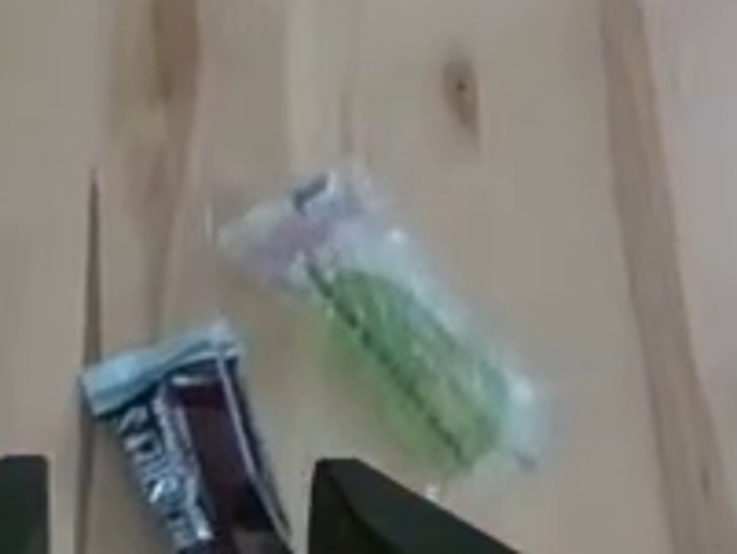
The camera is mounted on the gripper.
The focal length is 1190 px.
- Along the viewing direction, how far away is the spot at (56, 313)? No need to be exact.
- 0.23 metres.
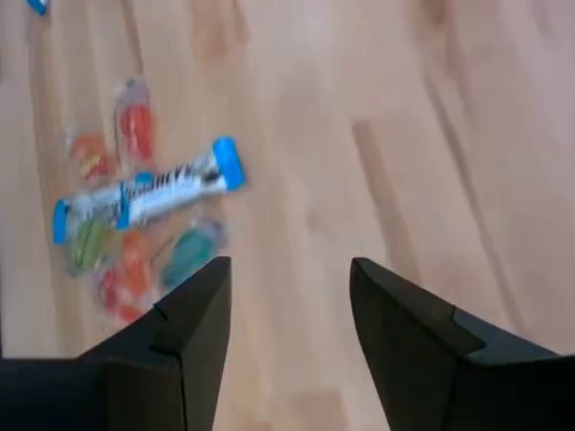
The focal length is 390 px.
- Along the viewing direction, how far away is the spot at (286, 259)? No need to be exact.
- 0.22 metres.
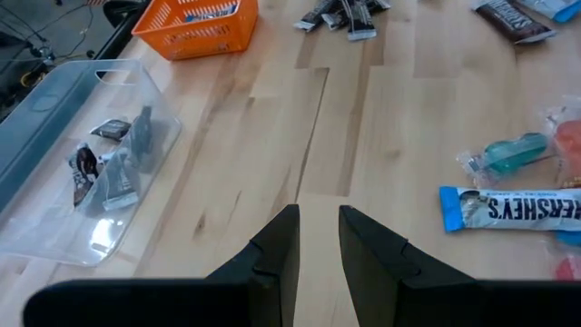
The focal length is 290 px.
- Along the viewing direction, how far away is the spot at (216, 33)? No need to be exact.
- 0.36 metres.
